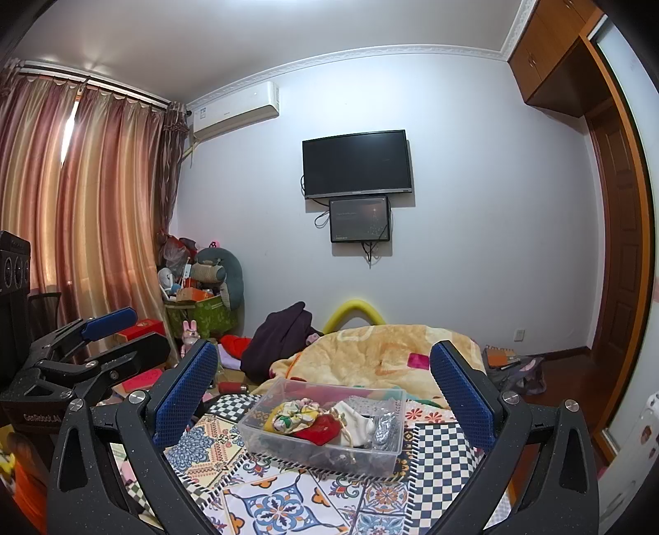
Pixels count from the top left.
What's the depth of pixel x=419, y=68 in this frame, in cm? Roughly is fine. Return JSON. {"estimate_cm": 137}
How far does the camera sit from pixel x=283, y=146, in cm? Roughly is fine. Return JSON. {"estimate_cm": 177}
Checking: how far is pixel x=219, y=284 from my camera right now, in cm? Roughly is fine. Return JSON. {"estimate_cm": 189}
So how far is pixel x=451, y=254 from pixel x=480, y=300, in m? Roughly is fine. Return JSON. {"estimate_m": 0.39}
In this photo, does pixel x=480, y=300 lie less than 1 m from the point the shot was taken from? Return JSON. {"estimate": false}
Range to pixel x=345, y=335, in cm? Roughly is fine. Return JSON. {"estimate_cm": 105}
